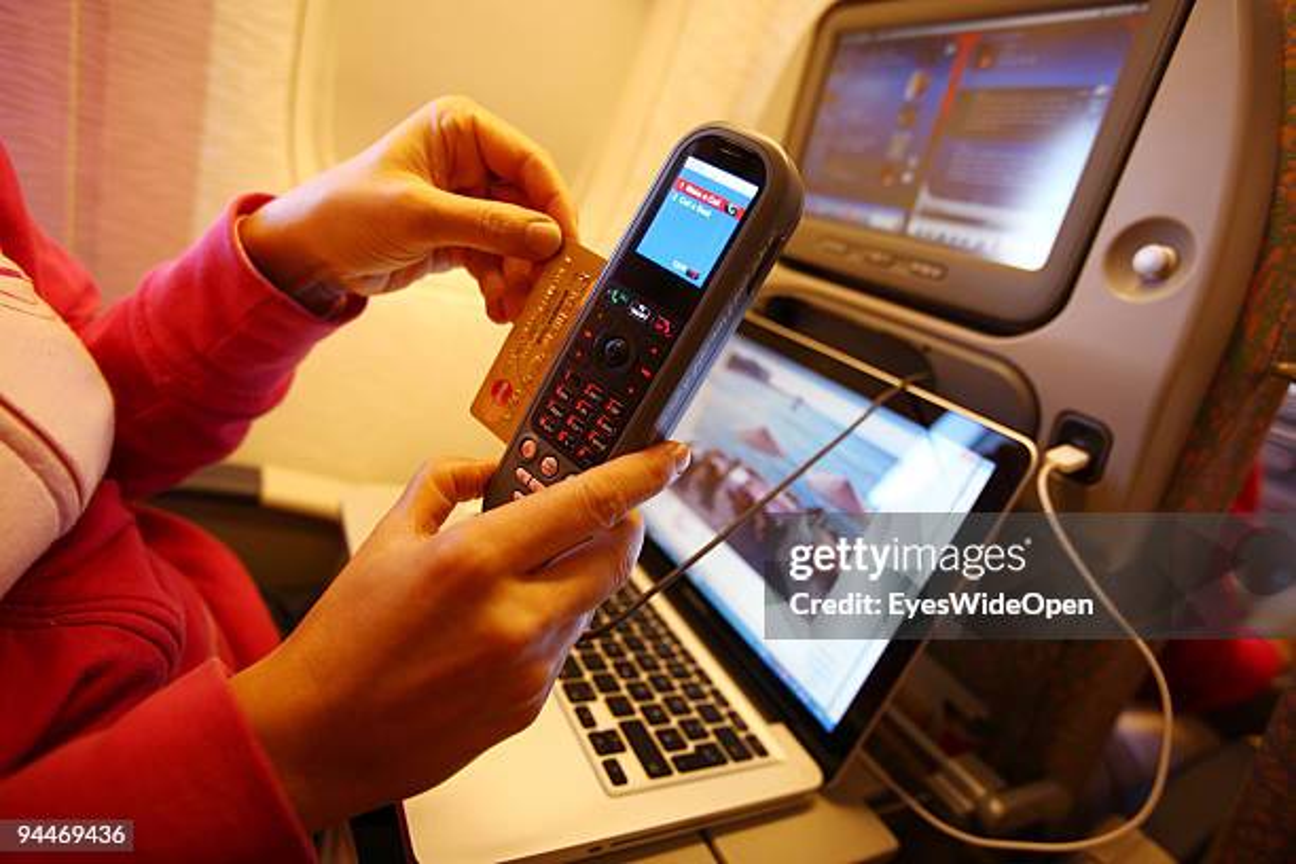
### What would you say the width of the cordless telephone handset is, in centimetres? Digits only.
5

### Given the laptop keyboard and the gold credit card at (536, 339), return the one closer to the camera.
gold credit card

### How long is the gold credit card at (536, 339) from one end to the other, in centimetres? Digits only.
8

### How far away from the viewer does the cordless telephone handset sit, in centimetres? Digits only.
30

